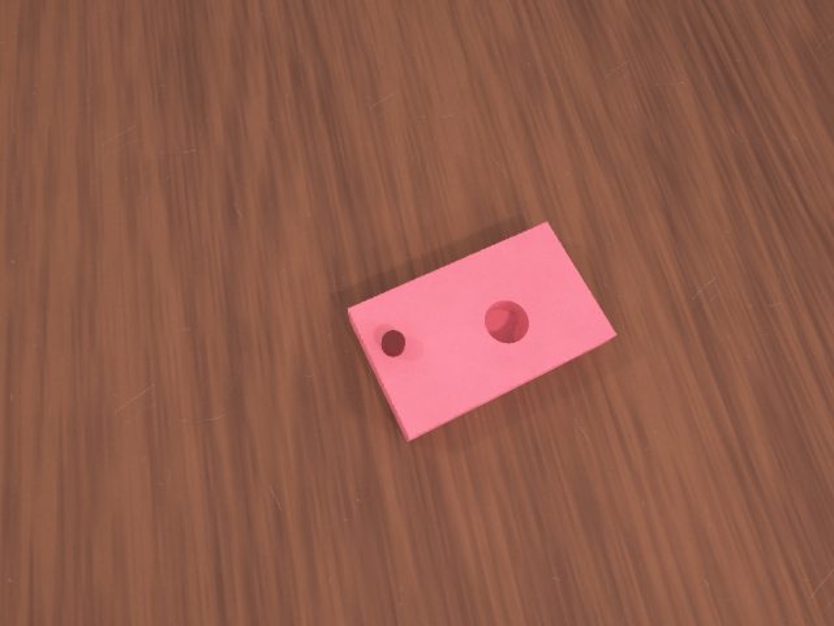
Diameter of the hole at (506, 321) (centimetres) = 2.5
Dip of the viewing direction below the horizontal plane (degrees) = 71
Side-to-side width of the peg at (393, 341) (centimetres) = 1.3
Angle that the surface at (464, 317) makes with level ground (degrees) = 0
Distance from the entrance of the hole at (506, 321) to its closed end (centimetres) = 1.7
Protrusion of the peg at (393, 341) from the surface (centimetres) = 0.9
